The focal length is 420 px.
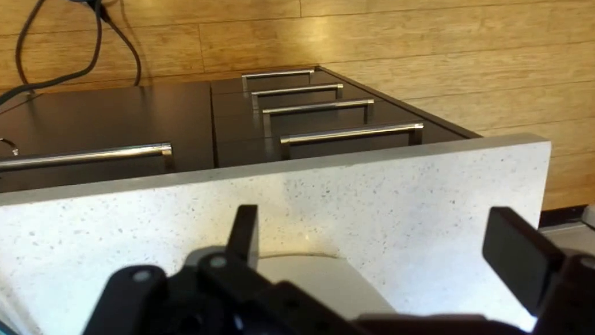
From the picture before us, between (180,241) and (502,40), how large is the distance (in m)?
1.375

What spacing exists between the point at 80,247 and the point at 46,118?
51.7 centimetres

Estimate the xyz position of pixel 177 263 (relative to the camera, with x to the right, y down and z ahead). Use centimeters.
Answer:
(-11.8, 9.5, 41.3)

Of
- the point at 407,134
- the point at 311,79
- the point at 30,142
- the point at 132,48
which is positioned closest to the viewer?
the point at 407,134

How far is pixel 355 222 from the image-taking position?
17.33 inches

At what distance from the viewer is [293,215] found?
42.2cm

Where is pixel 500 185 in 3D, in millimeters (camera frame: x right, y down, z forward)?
(221, 20, 463)

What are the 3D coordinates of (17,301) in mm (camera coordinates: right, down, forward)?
(-264, 127, 392)

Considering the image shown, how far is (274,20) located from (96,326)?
127.4 cm

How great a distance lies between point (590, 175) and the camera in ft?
5.466

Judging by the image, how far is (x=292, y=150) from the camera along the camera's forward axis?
47.7 centimetres

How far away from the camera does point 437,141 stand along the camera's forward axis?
1.676 feet

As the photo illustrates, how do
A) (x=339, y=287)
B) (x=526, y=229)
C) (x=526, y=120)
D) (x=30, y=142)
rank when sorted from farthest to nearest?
(x=526, y=120) > (x=30, y=142) > (x=339, y=287) > (x=526, y=229)

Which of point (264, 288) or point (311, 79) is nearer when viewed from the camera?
point (264, 288)

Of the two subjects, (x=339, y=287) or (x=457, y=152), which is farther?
(x=457, y=152)

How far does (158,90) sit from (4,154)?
631 mm

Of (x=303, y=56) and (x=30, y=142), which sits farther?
(x=303, y=56)

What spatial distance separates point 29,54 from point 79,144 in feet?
2.657

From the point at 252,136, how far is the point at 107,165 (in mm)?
210

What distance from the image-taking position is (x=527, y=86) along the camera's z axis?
1.489 meters

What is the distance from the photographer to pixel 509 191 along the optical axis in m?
0.468

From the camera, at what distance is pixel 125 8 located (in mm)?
1191

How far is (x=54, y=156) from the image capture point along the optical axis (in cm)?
43.9
